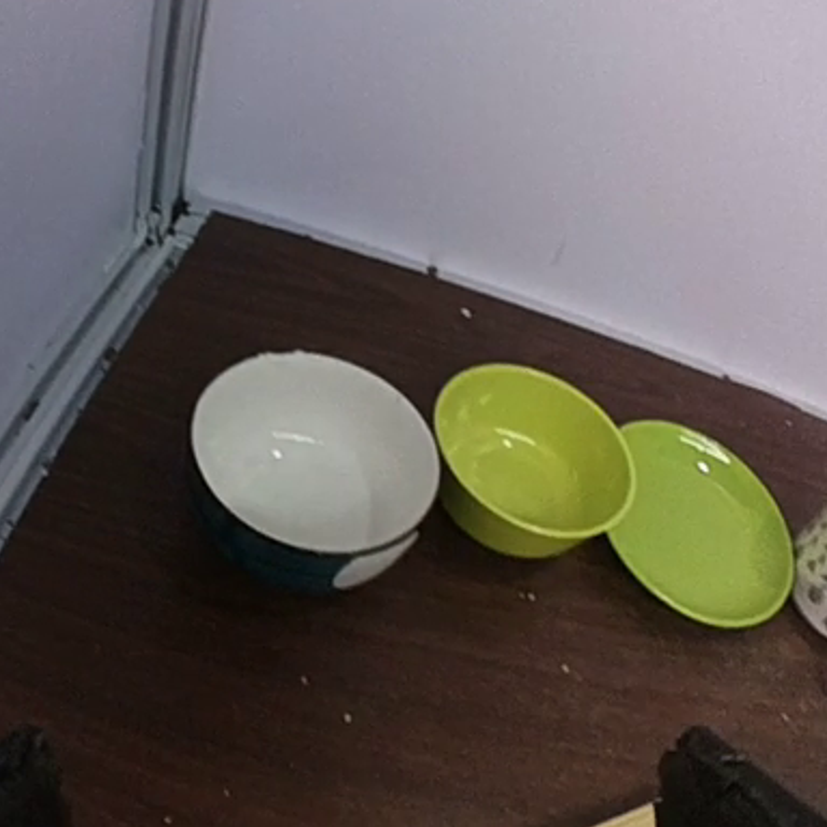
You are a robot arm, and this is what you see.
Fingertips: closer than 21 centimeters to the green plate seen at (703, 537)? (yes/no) No
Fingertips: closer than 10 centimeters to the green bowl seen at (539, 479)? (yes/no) No
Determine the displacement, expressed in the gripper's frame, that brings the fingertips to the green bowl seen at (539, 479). 10.1 centimeters right, 11.8 centimeters down, 28.6 centimeters forward
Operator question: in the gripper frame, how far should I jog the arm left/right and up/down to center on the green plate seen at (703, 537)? 21.2 centimeters right, 15.7 centimeters down
